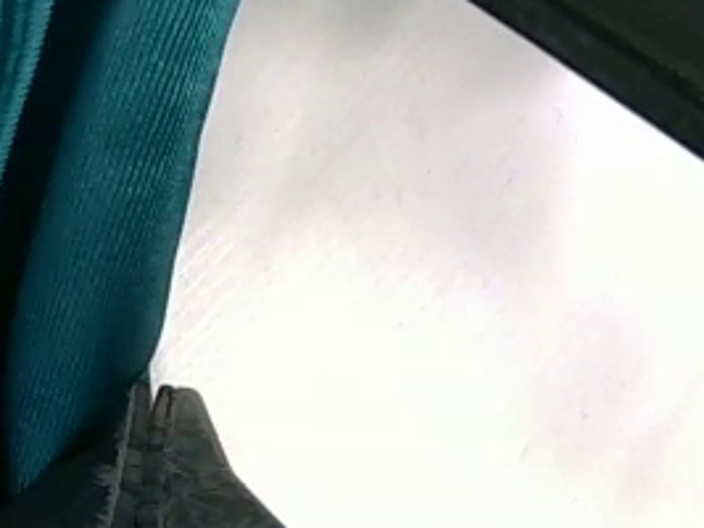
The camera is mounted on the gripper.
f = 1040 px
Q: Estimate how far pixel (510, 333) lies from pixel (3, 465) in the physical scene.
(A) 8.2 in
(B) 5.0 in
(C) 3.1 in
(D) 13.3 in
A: B
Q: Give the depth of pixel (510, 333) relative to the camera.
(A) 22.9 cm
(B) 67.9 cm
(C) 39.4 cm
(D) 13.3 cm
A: A
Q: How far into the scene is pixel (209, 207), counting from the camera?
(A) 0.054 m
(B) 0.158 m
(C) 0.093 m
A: B
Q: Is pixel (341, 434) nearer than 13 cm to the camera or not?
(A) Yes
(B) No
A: B
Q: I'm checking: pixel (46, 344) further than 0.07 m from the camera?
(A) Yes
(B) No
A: A
